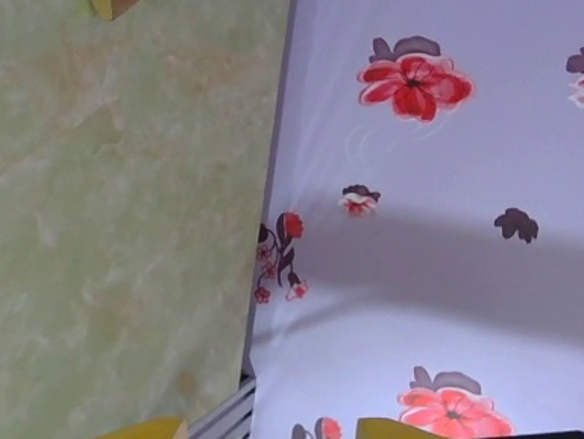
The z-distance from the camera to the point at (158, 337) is 50.1 centimeters.
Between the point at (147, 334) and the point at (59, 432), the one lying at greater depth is the point at (147, 334).
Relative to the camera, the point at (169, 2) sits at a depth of 43.2 centimeters.
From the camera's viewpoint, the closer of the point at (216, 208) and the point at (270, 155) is the point at (216, 208).
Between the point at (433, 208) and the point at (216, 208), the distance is 23.9 centimeters.
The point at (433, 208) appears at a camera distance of 64.7 centimeters.
